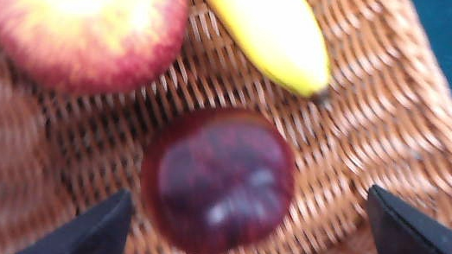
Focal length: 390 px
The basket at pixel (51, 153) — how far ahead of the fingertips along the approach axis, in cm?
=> 5.3cm.
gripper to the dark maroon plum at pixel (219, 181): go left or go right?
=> Left.
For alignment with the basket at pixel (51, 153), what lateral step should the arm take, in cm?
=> Left by 9.1cm.
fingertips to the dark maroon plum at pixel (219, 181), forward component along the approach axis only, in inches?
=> 0.4in.
